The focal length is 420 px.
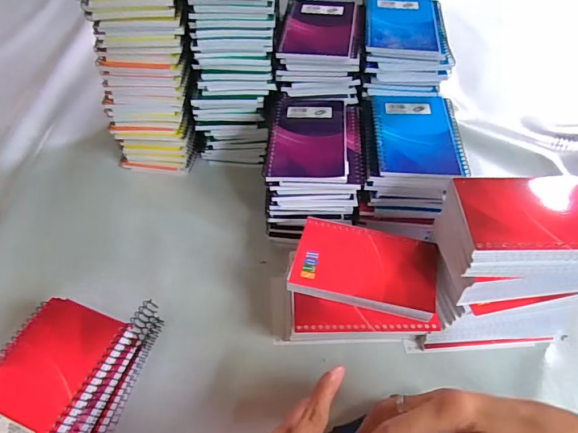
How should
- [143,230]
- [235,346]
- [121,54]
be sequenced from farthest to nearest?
[143,230] → [121,54] → [235,346]

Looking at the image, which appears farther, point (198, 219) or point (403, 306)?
point (198, 219)

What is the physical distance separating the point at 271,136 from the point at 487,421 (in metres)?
0.329

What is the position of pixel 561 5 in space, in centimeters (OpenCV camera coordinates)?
(56.3, -43.7, 87.1)

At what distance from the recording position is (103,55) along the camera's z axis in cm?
46.8

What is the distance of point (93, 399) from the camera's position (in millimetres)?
346

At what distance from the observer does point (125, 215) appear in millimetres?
529

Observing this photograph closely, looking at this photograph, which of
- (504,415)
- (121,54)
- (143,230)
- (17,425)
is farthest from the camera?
(143,230)

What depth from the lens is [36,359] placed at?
0.350 m

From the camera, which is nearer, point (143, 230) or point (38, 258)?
point (38, 258)

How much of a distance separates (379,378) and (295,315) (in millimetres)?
106

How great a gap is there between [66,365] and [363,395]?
0.260 metres

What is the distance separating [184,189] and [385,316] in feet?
1.062

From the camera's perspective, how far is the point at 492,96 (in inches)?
26.68

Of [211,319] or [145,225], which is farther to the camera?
[145,225]

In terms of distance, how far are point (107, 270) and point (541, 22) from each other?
0.904 metres

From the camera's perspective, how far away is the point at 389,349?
423mm

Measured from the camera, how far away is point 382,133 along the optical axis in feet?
1.497

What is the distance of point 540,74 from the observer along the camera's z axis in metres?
0.730

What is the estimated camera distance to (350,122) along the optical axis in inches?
18.84

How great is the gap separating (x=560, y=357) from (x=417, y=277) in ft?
0.561

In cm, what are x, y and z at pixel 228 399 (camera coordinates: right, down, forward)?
(-5.5, 16.8, 38.5)

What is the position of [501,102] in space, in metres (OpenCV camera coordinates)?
(0.336, -0.180, 0.666)
